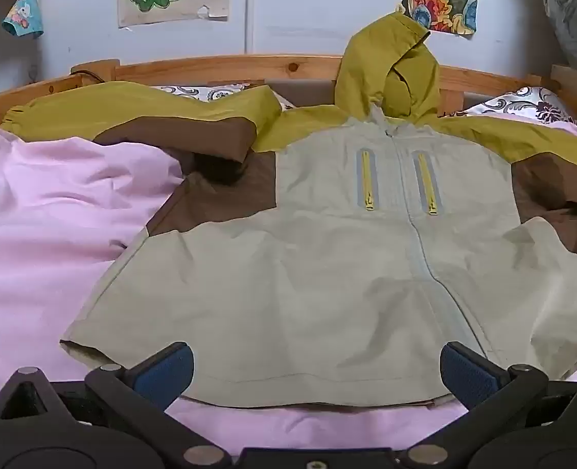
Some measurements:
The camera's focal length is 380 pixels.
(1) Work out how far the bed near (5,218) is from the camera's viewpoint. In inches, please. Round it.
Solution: Maybe 10 inches.
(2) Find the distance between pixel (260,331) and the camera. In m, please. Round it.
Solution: Looks like 0.28 meters.
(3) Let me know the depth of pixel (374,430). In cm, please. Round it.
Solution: I'd say 21 centimeters.
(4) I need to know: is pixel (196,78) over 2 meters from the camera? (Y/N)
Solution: N.
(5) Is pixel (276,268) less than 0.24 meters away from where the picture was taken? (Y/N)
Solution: N.
